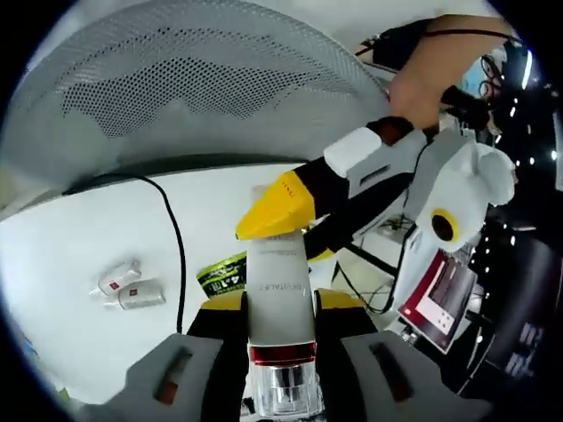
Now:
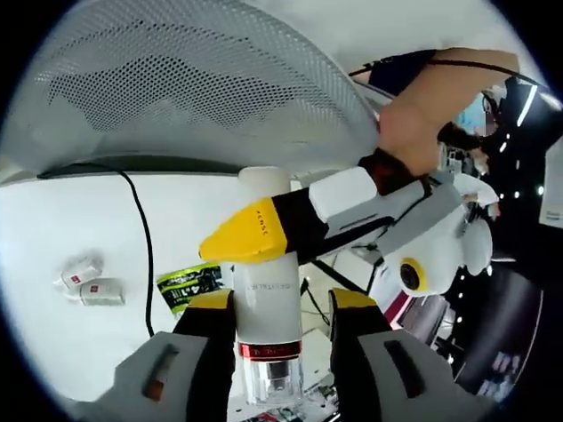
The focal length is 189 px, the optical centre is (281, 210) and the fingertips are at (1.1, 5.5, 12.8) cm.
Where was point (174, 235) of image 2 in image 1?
[207, 230]
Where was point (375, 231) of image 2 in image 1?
[399, 198]
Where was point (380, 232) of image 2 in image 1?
[404, 197]
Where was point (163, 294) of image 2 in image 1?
[203, 288]
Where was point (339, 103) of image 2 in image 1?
[351, 83]
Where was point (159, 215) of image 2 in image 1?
[189, 213]
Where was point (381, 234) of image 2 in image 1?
[406, 200]
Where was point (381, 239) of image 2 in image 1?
[407, 205]
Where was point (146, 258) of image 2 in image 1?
[178, 257]
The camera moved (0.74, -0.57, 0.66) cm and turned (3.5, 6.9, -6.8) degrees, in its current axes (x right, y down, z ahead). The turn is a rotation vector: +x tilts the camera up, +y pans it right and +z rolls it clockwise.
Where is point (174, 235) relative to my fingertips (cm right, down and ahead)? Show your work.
In image 1: (207, 230)
Lens distortion: too large to triangulate
Depth by eye ≈ 23.7 cm
Right of the camera ≈ -15.3 cm
Down from the camera ≈ 3.7 cm
Offset = (right, down, depth) - fingertips = (-15.3, 3.7, 23.7) - (1.1, 5.5, 12.8) = (-16.4, -1.8, 10.9) cm
Between the fingers? no
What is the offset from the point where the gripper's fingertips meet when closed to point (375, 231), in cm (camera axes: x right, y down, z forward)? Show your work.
In image 1: (399, 198)
Lens distortion: too large to triangulate
Depth by eye ≈ 13.4 cm
Right of the camera ≈ 7.4 cm
Down from the camera ≈ 1.7 cm
Offset = (right, down, depth) - fingertips = (7.4, 1.7, 13.4) - (1.1, 5.5, 12.8) = (6.3, -3.8, 0.6) cm
Between the fingers? no
